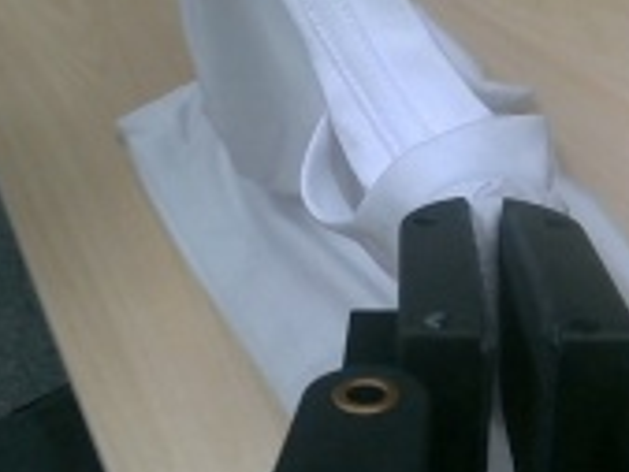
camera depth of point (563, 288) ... 7.9 cm.
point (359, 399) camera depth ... 7.1 cm.
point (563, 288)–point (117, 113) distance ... 33.4 cm.
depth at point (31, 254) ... 34.9 cm.
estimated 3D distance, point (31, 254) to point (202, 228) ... 7.7 cm.
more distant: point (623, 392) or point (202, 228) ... Point (202, 228).
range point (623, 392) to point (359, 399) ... 2.3 cm.
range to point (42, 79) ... 41.9 cm.
